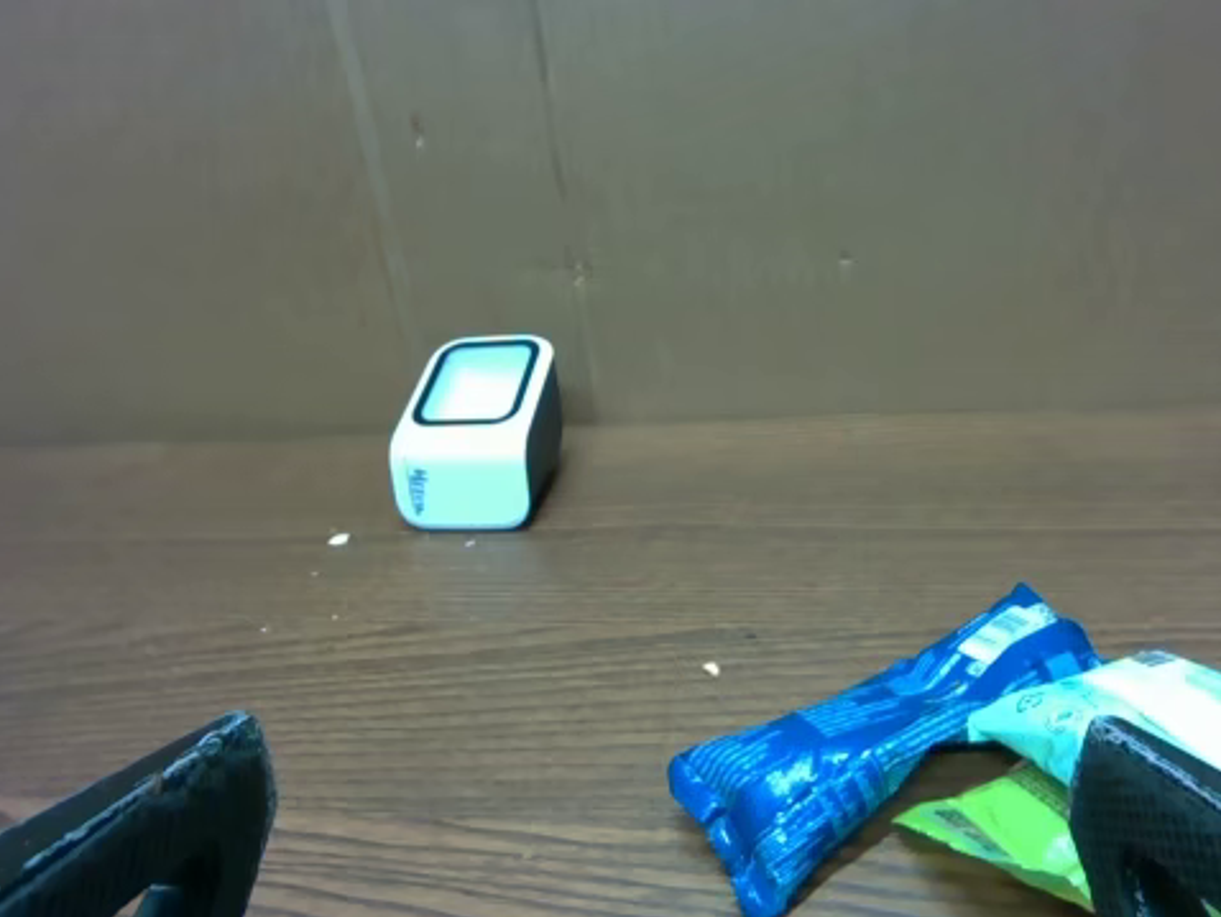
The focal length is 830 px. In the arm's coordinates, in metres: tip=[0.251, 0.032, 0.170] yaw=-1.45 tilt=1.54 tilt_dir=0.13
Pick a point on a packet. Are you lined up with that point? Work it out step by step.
Packet: pixel (785, 782)
Where the gripper would land if lowered straight down: below the image
Offset right in the image ≈ 0.024 m
Offset up in the image ≈ 0.133 m
Image right, in the arm's axes = (cos(yaw), sin(yaw)) = (cos(-1.45), sin(-1.45)) = (0.121, -0.993)
Image up, in the arm's axes = (-sin(yaw), cos(yaw)) = (0.993, 0.121)
Move = offset right · image right + offset up · image up = 0.024 · (0.121, -0.993) + 0.133 · (0.993, 0.121) = (0.135, -0.008) m
Target = tip + move = (0.251, 0.032) + (0.135, -0.008) = (0.386, 0.024) m
Length of the move = √(0.135² + (-0.008)²) = 0.135 m
Lined up (within 0.02 m)? 0.135 ≥ 0.02, so no
